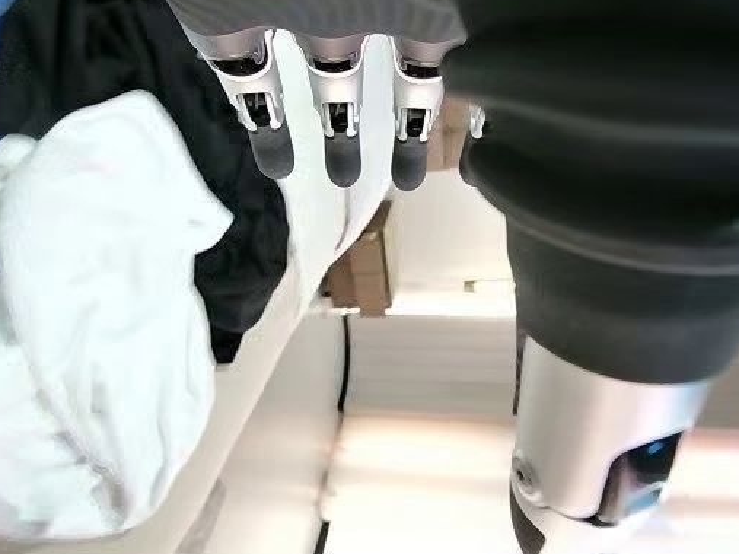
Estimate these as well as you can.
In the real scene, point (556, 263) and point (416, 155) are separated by 120 millimetres, point to point.
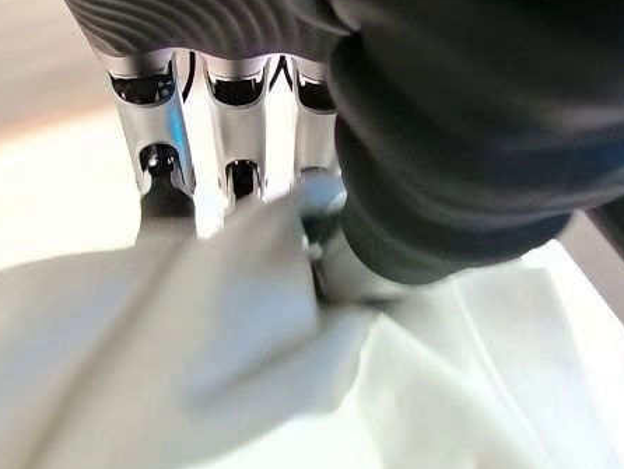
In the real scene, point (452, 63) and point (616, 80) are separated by 34 millimetres, point to point.
